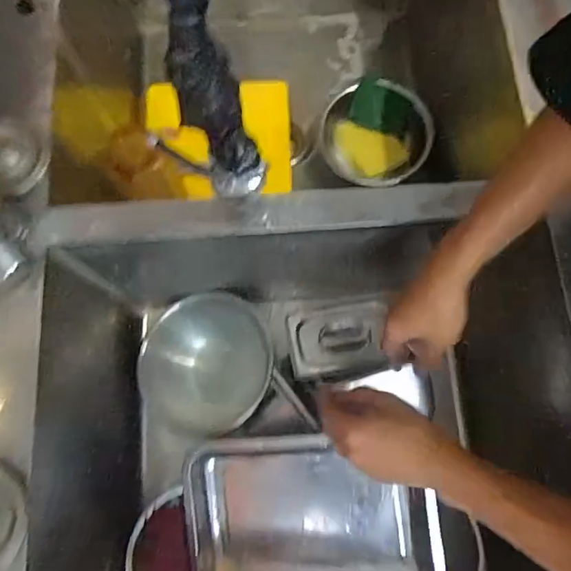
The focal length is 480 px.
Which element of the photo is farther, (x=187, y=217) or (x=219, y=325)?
(x=219, y=325)

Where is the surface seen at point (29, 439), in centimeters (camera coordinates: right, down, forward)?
(-24.1, 14.5, 44.8)

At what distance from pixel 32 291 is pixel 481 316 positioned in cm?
46.3

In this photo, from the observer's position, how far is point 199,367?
69.2 cm

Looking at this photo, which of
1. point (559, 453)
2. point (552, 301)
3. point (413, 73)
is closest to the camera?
point (559, 453)

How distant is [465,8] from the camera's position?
0.86 m

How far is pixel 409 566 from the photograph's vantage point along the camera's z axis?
577 millimetres

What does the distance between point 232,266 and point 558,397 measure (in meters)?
0.45

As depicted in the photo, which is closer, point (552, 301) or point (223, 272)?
point (552, 301)

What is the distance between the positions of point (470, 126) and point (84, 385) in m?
0.84

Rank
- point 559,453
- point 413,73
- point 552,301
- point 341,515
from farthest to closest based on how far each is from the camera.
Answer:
point 413,73
point 341,515
point 552,301
point 559,453

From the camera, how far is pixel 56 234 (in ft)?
1.53

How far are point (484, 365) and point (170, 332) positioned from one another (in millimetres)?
417

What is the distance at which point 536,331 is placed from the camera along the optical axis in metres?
0.49

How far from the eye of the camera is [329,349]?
28.56 inches

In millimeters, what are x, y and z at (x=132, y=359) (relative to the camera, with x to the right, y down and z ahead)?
(-236, 114, 732)

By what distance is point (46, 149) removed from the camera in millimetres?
472

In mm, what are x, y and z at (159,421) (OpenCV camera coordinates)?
(-172, 186, 652)

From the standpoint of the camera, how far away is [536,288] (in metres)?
0.50

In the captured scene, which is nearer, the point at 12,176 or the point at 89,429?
the point at 12,176

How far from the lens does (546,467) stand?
17.22 inches

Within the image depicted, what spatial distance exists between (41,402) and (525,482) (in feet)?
1.94

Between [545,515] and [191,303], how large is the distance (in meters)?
0.50
